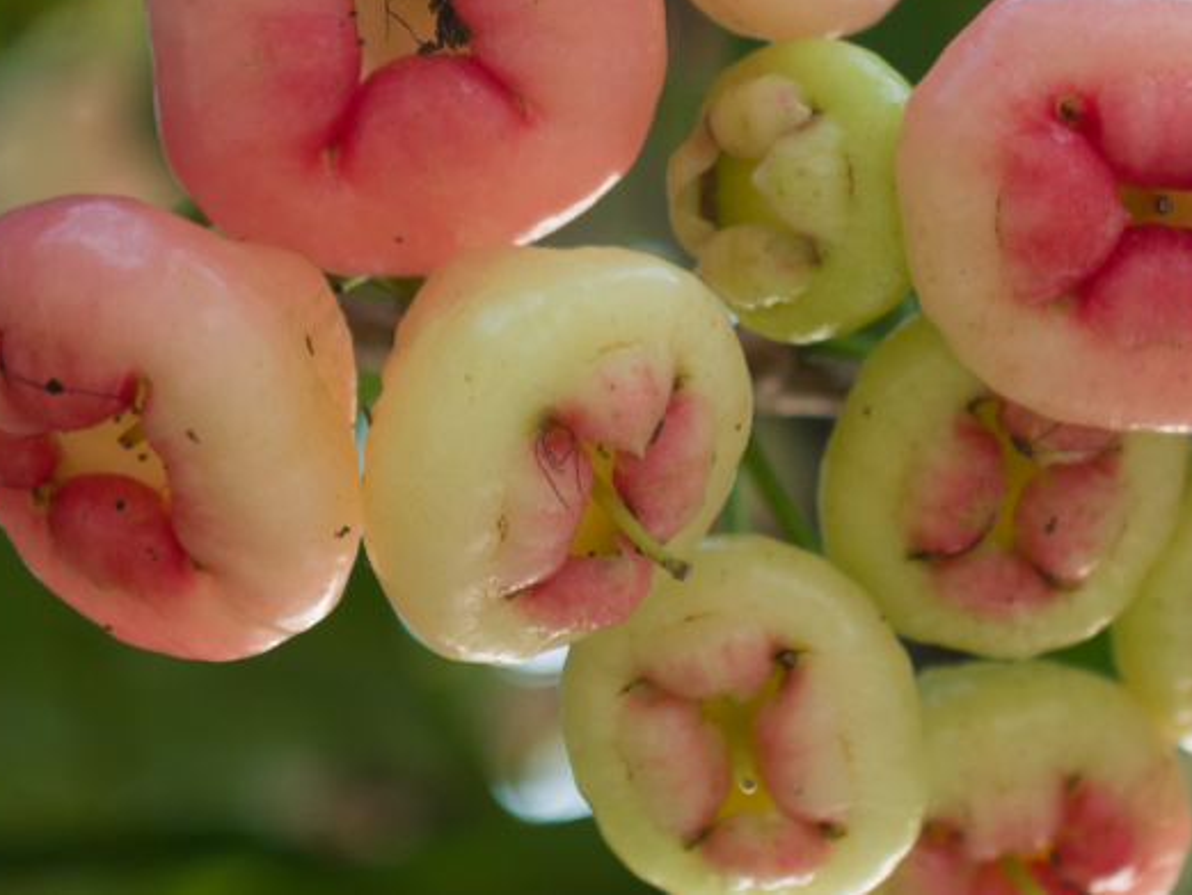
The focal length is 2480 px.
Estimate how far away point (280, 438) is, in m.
0.203
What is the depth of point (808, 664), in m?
0.228
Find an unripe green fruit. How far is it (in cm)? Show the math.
Pixel: (797, 191)
Endpoints: (795, 342), (797, 42)
Apparent size = √((797 - 795)² + (342 - 42)²) = 300 px
Actual size ≈ 2.8 cm
Depth = focal length · actual size / apparent size = 2480 · 2.8 / 300 = 23.1 cm
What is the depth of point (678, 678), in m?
0.227
